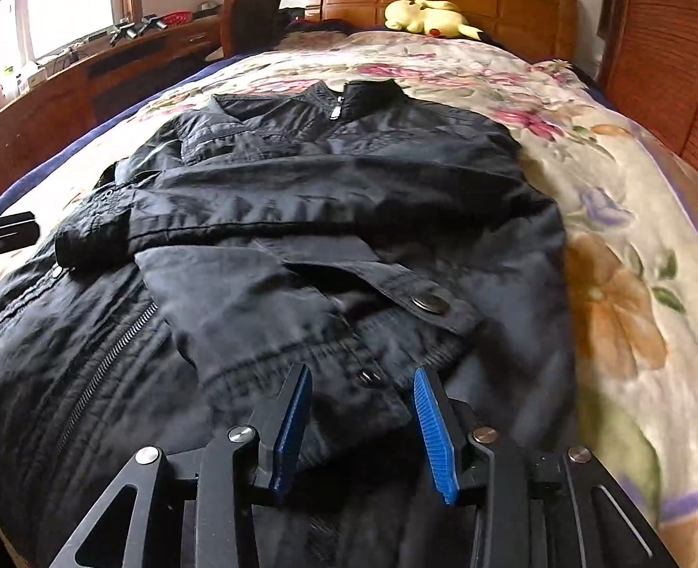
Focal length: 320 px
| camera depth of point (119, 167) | 28 cm. |
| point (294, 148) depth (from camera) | 26 cm. |
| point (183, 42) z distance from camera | 113 cm. |
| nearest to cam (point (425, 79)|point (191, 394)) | Point (191, 394). |
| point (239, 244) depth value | 17 cm. |
